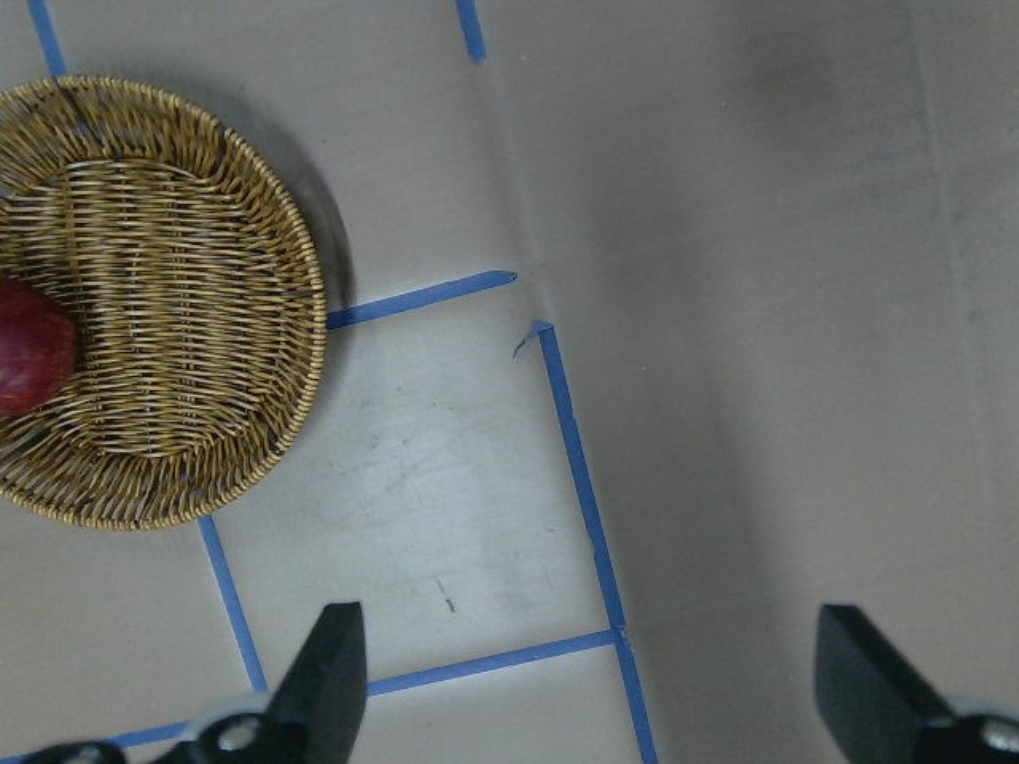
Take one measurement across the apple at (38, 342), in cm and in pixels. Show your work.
True span ≈ 6.4 cm
Edge pixels: (38, 292), (38, 406)
Apparent span = 406 - 292 = 114 px
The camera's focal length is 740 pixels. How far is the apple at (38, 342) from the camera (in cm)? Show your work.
Distance = focal length × true span / apparent span = 740 × 6.4 / 114 = 41.5 cm
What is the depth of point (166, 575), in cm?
47.9
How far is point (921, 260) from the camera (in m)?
0.427
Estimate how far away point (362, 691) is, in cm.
13.7
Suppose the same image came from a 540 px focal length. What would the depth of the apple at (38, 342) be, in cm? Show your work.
Distance = focal length × true span / apparent span = 540 × 6.4 / 114 = 30.3 cm
